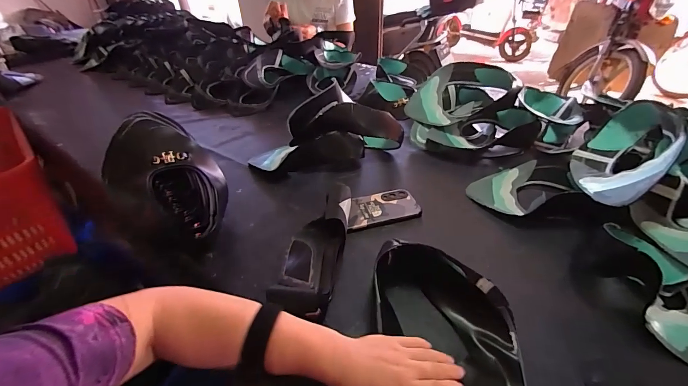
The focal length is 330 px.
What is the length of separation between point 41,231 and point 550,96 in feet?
4.805

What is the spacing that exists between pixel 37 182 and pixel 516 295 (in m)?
1.202

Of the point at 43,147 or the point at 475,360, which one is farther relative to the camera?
the point at 43,147

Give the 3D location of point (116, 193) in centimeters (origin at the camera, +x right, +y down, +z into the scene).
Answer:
(-40.1, 0.1, 57.7)

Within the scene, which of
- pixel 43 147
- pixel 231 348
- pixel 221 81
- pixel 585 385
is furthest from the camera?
pixel 221 81

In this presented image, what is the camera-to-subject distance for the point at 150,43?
143.4 centimetres

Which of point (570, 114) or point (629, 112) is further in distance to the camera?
point (570, 114)

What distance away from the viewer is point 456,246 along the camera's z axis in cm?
53.5

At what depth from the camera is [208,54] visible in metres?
1.201

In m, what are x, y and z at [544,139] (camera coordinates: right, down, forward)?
(0.483, -0.129, 0.790)

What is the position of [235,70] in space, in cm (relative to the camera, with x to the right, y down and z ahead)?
(-37.1, -42.0, 112.6)

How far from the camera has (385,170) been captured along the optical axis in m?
0.720

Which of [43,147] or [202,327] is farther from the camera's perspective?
[43,147]

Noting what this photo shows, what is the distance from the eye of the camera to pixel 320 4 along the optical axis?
1.552 m

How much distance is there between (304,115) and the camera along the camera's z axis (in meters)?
0.678

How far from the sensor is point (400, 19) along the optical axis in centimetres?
253.6

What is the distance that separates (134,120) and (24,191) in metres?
0.551

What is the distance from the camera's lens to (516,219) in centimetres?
57.6

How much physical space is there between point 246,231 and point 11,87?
1.375 meters

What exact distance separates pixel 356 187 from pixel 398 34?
2.316m

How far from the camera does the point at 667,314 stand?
0.416m

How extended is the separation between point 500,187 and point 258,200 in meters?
0.469

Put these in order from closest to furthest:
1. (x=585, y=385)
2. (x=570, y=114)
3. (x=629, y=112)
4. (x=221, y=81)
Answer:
(x=585, y=385) → (x=629, y=112) → (x=570, y=114) → (x=221, y=81)
